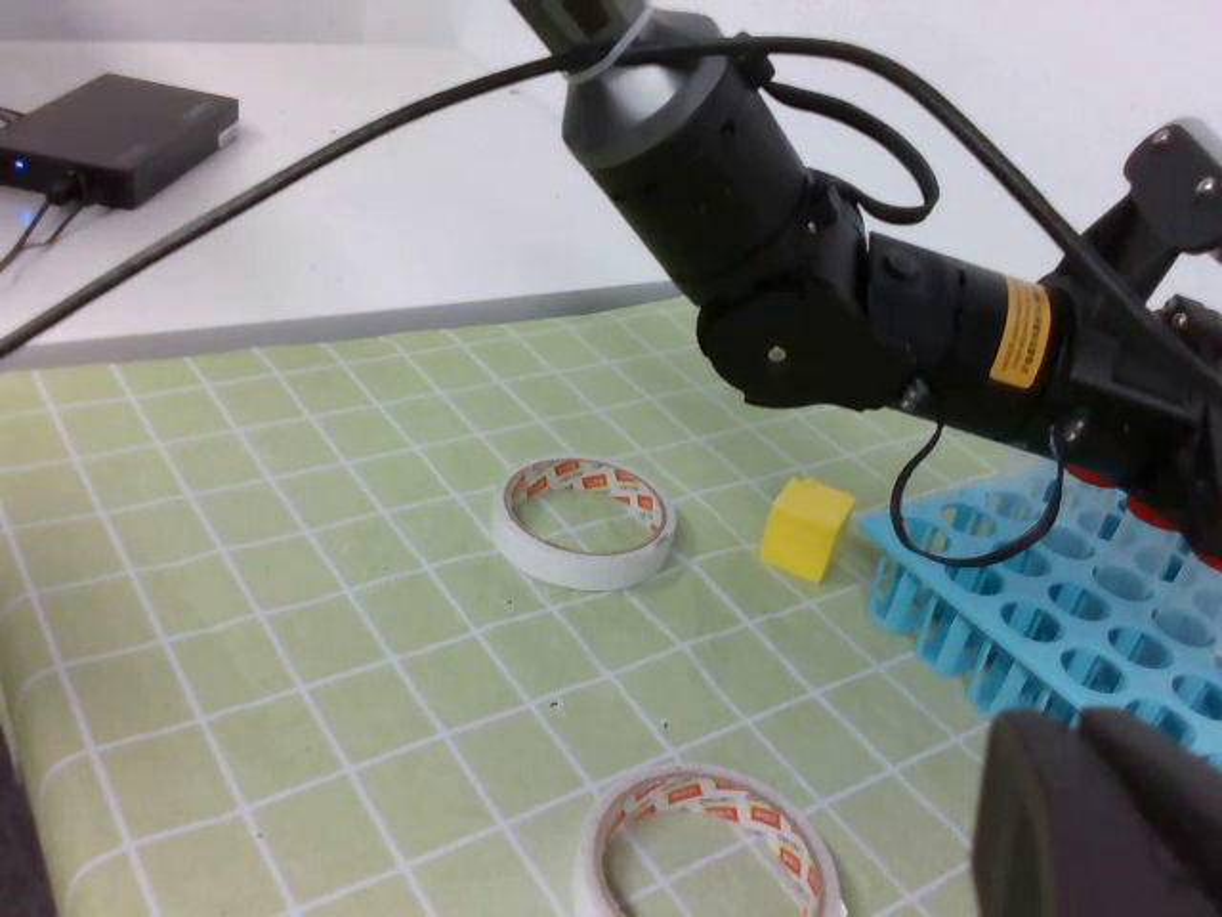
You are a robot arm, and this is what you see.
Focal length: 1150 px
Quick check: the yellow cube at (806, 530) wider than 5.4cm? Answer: Nope.
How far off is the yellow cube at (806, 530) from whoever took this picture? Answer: Roughly 58.8cm.
